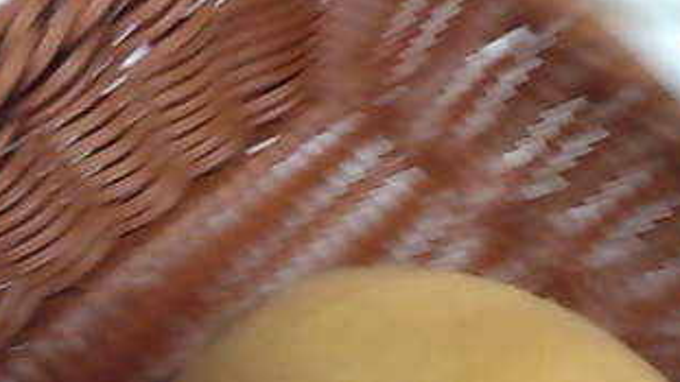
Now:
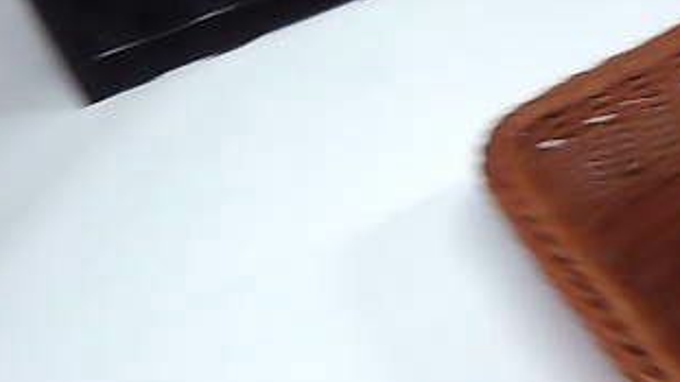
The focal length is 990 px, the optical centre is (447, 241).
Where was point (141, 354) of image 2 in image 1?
out of view
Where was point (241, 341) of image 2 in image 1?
out of view
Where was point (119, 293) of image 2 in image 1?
out of view
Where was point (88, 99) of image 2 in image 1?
out of view
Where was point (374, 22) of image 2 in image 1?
out of view
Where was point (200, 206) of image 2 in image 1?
out of view
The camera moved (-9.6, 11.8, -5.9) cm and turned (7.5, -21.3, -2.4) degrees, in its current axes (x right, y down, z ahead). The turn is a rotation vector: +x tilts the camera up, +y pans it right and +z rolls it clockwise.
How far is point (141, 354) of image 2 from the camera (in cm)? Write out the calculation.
Match in image 1: out of view, so can't triangulate
Depth: about 43.6 cm
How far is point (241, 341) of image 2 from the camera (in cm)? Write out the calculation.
Match in image 1: out of view, so can't triangulate
Depth: about 43.2 cm
